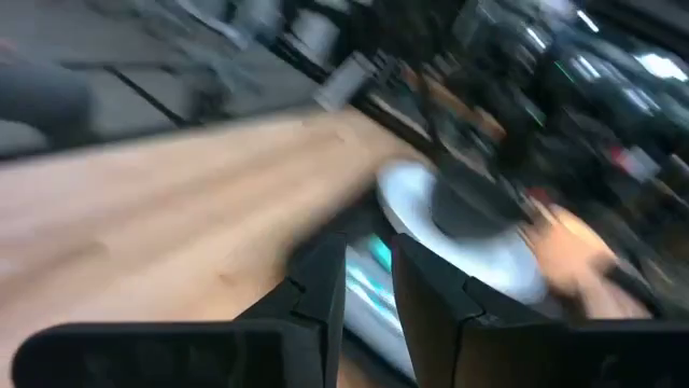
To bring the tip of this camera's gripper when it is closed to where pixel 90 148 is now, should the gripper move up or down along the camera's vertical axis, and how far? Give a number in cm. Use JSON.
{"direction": "up", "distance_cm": 6.2}

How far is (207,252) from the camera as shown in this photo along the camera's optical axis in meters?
0.30

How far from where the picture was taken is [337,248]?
9.3 cm

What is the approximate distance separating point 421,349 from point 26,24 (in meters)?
2.81

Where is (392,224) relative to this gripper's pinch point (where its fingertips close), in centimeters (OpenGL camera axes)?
(5.5, -2.1, -33.8)

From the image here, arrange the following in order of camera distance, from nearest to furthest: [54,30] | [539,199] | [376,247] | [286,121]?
[376,247] → [286,121] → [539,199] → [54,30]

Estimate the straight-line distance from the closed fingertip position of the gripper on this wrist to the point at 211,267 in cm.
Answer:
22.6

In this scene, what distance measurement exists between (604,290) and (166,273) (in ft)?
2.33

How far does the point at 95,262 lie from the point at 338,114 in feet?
1.75

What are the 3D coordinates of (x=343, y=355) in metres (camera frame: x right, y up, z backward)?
(0.003, -0.124, -0.269)

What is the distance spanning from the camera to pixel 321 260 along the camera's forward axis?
0.276 ft

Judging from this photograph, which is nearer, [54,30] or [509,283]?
[509,283]

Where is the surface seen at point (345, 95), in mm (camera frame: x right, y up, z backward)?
(9, 216, -773)

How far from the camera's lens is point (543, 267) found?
521 mm

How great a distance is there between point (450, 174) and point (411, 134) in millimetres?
273

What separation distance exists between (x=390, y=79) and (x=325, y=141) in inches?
11.88

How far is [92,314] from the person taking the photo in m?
0.23

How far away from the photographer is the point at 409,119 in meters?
0.82

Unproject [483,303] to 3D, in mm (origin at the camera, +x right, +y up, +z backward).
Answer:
(27, -20, -65)

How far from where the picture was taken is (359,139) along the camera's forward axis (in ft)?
2.14

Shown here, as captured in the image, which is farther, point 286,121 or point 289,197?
point 286,121

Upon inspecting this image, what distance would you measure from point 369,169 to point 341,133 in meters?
0.11

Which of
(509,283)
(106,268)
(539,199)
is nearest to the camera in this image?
(106,268)

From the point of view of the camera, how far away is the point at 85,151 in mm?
330

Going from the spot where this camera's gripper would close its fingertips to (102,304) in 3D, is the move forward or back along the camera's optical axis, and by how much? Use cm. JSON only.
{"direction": "forward", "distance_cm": 12.5}

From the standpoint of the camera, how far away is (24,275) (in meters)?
0.23
